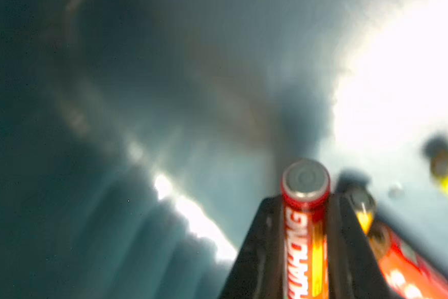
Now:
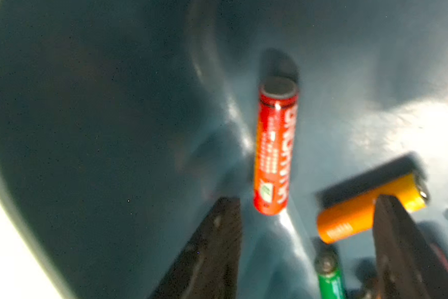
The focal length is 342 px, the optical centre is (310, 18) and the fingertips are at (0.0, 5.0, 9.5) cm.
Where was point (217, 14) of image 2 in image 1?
[82, 50]
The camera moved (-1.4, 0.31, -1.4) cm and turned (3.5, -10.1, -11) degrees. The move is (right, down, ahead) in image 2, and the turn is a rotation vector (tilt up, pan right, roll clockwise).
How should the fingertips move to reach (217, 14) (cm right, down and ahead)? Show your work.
Same point in image 1: (82, 50)
Lens distortion: small
Corrected for the turn = (82, 50) rotated by (-3.5, 10.1, 11) degrees = (156, 32)
Parallax in x = 156 − 217 = -61 px
Pixels from centre = 156 − 310 = -154 px
Depth = (focal length × move right − pixels from centre × move ahead) ÷ parallax = (342 × (-1.4) − (-154) × (-1.4)) ÷ (-61) = (-478.8 − 215.6) ÷ (-61) = -694.4 ÷ (-61) = 11.4 cm
Right of the camera = (x − centre x) × depth ÷ focal length = (217 − 310) × 11.4 ÷ 342 = -3.1 cm
Down from the camera = (y − centre y) × depth ÷ focal length = (14 − 18) × 11.4 ÷ 342 = -0.1 cm
Offset = (right, down, depth) − fingertips = (-3.1, -0.1, 11.4) − (0.0, 5.0, 9.5) = (-3.1, -5.1, 1.9) cm
Between the fingers? no
